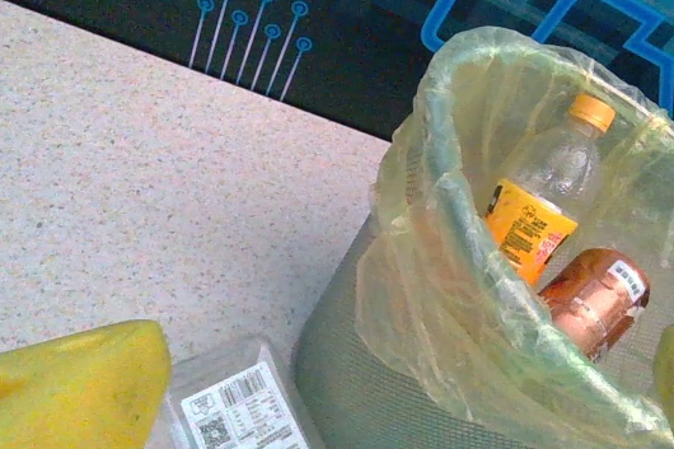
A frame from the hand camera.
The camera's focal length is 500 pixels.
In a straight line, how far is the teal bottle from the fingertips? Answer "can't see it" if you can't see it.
can't see it

The orange-label bottle — how far ahead of the fingertips along the approach axis? Answer "can't see it" if you can't see it.
Approximately 0.214 metres.

Give the pixel coordinates of a copper-coloured bottle. Answer "can't see it" if you can't see it.
column 594, row 299

